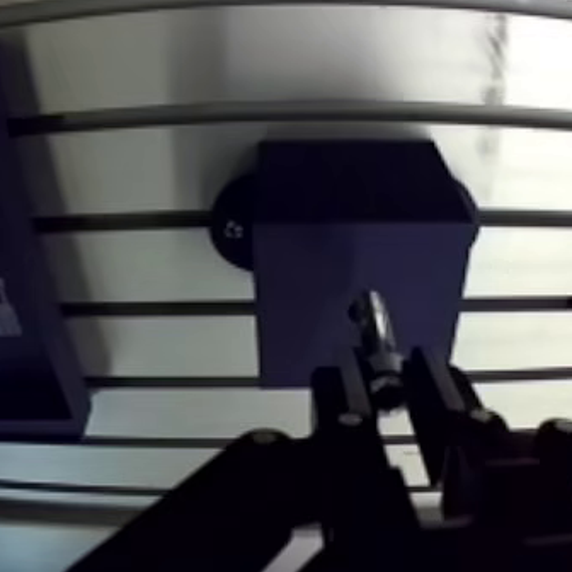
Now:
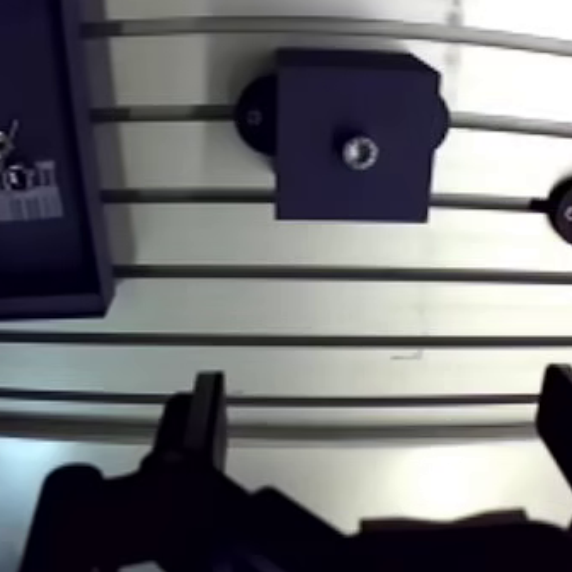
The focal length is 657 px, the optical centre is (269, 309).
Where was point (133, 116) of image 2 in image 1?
[89, 224]
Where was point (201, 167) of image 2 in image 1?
[176, 278]
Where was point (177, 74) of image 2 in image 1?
[138, 173]
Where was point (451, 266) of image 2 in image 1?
[475, 368]
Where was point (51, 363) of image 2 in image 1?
[35, 461]
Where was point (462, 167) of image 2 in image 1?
[497, 267]
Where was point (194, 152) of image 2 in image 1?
[166, 262]
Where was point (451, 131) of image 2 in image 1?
[485, 230]
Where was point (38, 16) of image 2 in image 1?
out of view
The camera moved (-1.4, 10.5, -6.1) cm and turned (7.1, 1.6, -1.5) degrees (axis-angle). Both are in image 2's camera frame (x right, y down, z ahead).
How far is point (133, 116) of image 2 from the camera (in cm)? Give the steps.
Same point in image 1: (89, 224)
Lens distortion: too large to triangulate
Estimated depth ~ 36.1 cm
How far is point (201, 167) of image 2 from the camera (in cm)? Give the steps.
Same point in image 1: (176, 278)
Lens distortion: small
Without the rotation = (176, 278) rotated by (-7.1, -1.6, 1.5) degrees = (157, 357)
Shift in y = 357 - 167 = 190 px
Pixels from centre = 357 - 309 = 48 px
Depth = (focal length * move down - pixels from centre * move ahead) / shift = (657 * 10.5 - 48 * (-6.1)) / 190 = (6898.5 - (-292.8)) / 190 = 7191.3 / 190 = 37.8 cm
